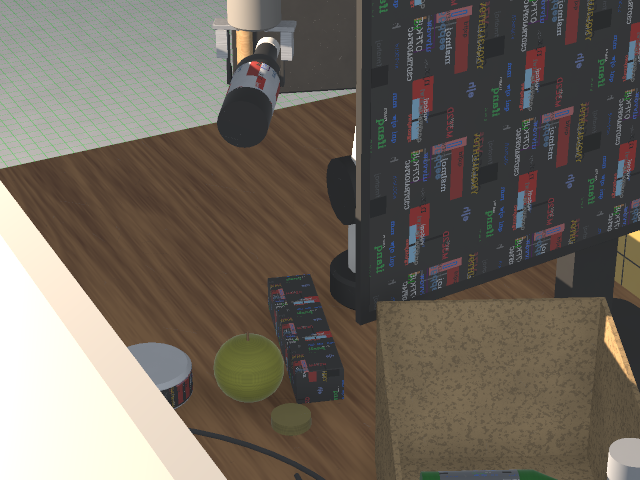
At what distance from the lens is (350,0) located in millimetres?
2665

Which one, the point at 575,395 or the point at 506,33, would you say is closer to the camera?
the point at 506,33

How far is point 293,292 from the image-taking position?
1.637 m

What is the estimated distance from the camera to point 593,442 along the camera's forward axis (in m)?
1.408

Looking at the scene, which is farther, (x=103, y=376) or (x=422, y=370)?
(x=422, y=370)

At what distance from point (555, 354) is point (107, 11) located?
11.798ft

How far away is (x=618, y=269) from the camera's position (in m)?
2.173

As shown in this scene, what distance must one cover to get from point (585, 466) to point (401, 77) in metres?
0.410

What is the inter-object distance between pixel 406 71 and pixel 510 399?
0.326 meters

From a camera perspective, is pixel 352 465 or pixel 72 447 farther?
pixel 352 465

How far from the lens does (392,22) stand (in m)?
1.254

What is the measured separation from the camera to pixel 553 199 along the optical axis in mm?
1440

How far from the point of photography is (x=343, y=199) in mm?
1629

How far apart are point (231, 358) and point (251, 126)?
40.3 centimetres

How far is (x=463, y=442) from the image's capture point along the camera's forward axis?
1.432 metres

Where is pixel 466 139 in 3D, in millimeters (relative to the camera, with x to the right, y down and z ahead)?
(127, -87, 1350)

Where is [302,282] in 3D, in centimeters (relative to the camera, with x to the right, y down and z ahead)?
(-1.9, 4.5, 165.5)
